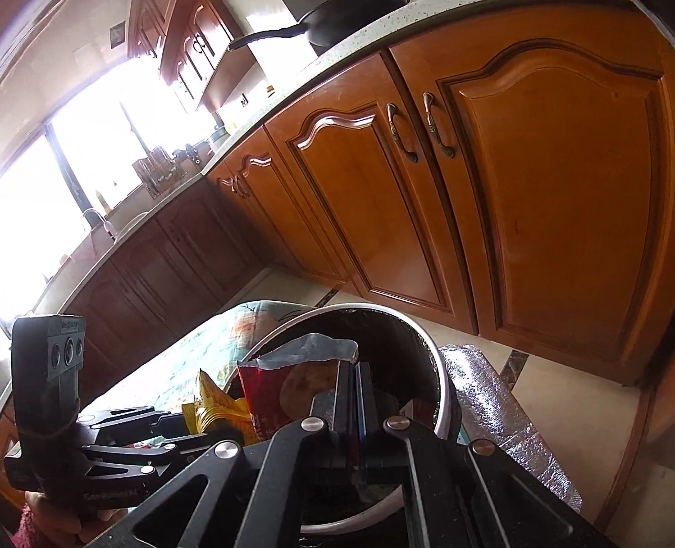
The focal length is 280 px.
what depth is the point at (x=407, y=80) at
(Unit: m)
Along the camera's viewing axis, the point at (x=407, y=80) is 0.334m out.

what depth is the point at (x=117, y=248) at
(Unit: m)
Along the camera's viewing axis, the point at (x=117, y=248) is 1.131m out.

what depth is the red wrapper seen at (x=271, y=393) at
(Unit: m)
Along the camera's viewing axis, the red wrapper seen at (x=271, y=393) is 0.137m out.

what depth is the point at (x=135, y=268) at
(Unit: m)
Along the camera's viewing axis, the point at (x=135, y=268) is 1.210m out.

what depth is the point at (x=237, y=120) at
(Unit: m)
Along the camera's viewing axis, the point at (x=237, y=120) is 1.323m out.

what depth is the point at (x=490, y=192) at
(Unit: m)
Along the camera's viewing axis, the point at (x=490, y=192) is 0.373m out.

